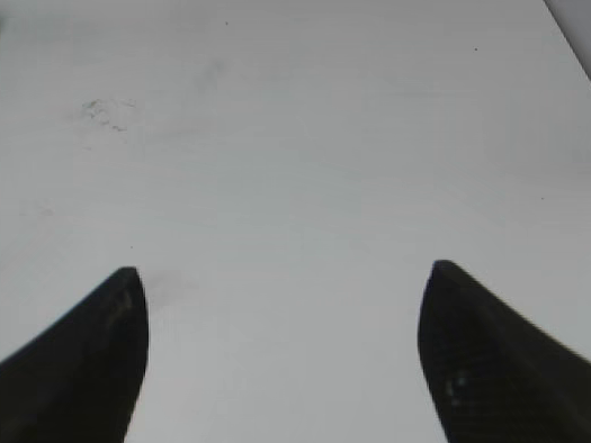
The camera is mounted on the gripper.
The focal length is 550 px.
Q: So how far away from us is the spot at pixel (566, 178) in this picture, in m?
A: Maybe 0.421 m.
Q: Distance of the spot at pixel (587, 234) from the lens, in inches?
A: Depth: 15.5 in.
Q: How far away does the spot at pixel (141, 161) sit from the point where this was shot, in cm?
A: Depth: 43.9 cm.
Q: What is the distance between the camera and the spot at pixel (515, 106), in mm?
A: About 466 mm from the camera.
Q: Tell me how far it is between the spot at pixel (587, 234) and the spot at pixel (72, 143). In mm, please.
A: About 399 mm apart.
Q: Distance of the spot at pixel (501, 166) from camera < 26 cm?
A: No.
